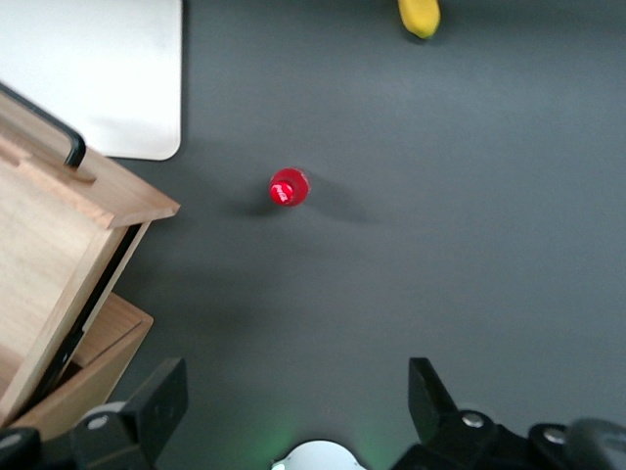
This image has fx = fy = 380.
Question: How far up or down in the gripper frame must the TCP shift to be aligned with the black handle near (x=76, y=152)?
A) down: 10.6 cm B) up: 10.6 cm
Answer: B

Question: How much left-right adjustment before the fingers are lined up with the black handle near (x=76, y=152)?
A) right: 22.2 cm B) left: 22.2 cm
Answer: B

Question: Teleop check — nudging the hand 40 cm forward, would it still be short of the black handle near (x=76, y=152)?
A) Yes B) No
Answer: B

